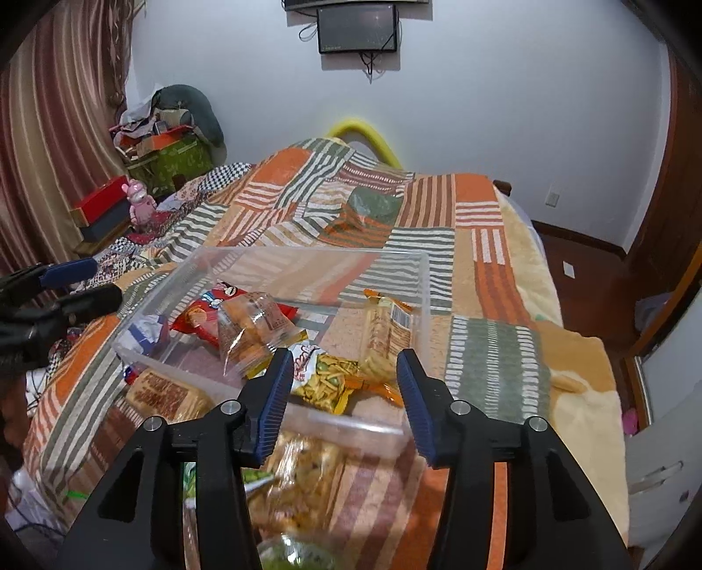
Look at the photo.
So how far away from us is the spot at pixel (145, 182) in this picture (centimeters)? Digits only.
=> 127.8
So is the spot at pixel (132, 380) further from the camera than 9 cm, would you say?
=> Yes.
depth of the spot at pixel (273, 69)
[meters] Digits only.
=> 1.126
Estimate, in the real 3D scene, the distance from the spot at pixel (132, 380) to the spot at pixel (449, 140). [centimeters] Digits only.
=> 160.8
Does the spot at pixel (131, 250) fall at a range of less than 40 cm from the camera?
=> No.
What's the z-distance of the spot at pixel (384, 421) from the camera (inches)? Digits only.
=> 7.4
